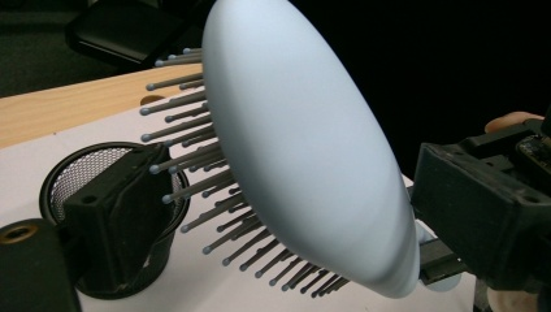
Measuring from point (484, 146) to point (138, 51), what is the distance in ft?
3.065

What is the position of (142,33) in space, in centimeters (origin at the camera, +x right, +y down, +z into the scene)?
(-43.6, -40.5, 92.5)

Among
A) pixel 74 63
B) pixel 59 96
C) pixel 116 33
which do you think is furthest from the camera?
pixel 74 63

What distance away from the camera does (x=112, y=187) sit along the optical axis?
0.230 ft

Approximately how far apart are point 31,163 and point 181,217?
0.202 m

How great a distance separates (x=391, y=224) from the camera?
9.9 centimetres

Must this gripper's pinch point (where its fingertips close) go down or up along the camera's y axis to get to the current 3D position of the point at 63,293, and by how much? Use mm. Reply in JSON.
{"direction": "down", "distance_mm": 17}

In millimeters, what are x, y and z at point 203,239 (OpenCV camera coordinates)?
(-74, 88, 293)

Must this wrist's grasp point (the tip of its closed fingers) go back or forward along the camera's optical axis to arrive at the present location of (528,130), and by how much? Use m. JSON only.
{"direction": "forward", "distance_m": 0.048}

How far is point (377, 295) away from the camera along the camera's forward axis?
323 millimetres

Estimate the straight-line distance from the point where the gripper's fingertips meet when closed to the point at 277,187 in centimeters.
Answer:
3.4

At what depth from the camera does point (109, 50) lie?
835 millimetres

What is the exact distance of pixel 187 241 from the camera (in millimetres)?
286

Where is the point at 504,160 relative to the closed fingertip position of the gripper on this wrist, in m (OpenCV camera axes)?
(0.116, -0.004, 0.041)

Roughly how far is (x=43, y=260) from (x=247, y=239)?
0.269m

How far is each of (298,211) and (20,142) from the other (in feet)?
1.220

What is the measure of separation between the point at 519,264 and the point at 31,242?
113 mm

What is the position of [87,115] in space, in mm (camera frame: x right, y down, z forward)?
(-249, -54, 373)

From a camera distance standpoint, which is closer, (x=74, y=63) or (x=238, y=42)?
(x=238, y=42)

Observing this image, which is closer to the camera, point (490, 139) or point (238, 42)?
point (238, 42)

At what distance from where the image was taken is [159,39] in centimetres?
93.3

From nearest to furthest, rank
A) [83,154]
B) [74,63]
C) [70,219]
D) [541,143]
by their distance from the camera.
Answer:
1. [70,219]
2. [541,143]
3. [83,154]
4. [74,63]

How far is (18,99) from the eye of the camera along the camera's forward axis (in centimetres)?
35.0

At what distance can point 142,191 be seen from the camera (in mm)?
78

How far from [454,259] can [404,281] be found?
3.4cm

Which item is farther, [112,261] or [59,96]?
[59,96]

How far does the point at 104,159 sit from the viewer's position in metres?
0.214
